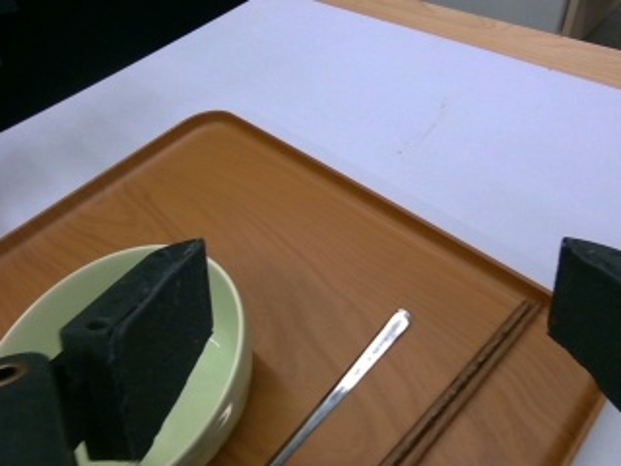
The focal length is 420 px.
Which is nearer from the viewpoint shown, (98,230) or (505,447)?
(505,447)

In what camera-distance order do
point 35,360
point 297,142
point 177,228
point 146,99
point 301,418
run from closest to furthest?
point 35,360 < point 301,418 < point 177,228 < point 297,142 < point 146,99

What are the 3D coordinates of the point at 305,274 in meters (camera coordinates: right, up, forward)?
(-0.003, -0.027, 0.275)

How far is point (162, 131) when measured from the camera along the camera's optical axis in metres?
0.418

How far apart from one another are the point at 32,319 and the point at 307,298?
14.4cm

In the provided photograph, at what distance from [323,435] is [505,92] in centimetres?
31.4

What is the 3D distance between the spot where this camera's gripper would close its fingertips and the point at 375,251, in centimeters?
16.6

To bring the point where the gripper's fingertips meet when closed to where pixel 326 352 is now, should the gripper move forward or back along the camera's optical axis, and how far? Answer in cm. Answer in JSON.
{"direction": "forward", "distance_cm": 12.8}

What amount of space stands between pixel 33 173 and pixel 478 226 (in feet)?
1.299

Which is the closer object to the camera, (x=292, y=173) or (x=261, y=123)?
(x=292, y=173)

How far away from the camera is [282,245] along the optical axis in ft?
0.967

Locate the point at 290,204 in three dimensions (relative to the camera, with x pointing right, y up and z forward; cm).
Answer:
(-1.5, 2.1, 31.7)

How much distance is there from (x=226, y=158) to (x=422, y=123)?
6.69 inches

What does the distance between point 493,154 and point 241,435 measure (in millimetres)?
259

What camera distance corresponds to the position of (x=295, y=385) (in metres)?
0.231

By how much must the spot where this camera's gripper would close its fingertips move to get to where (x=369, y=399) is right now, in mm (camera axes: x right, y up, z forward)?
(13, -80, 106)

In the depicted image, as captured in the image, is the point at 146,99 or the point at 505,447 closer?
the point at 505,447

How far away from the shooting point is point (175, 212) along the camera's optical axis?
1.106 ft

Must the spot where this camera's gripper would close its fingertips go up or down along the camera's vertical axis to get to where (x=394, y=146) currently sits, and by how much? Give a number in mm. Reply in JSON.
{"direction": "up", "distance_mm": 77}

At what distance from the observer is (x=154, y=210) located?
34.3 centimetres

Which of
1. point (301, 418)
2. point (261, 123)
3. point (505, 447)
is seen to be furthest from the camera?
point (261, 123)

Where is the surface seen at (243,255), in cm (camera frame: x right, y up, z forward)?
(-4.6, -1.5, 29.6)

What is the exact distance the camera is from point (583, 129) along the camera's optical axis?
0.310m

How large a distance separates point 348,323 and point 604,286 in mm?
181

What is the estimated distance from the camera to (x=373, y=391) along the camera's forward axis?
22.0cm

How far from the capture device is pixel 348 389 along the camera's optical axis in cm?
22.3

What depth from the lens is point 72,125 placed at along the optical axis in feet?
1.491
